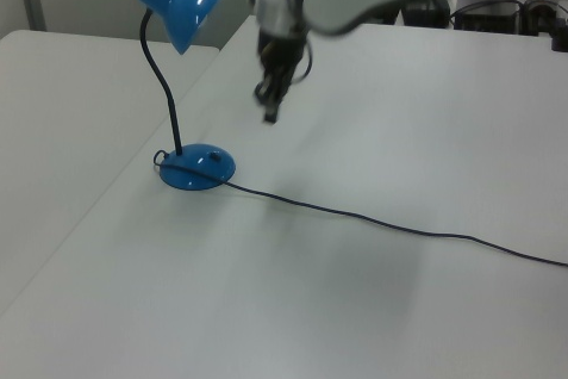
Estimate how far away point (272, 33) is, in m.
1.108
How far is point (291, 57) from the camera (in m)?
1.113
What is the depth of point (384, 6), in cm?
91.4
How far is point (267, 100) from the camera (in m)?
1.150
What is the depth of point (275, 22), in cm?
106.8
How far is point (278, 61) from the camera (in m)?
1.115
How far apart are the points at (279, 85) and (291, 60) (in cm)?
5.7
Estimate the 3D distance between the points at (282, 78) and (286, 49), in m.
0.059
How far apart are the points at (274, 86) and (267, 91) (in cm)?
2.9
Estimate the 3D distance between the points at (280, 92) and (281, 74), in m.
0.033
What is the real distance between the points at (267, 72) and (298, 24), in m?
0.097
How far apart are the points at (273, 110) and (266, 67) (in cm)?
9.3
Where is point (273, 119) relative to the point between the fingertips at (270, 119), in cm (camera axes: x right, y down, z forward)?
0.3, 0.1, -1.1
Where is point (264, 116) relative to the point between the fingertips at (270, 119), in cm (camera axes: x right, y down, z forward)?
-1.1, -0.4, -1.7
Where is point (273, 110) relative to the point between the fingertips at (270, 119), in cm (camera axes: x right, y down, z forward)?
0.1, -1.2, -3.1
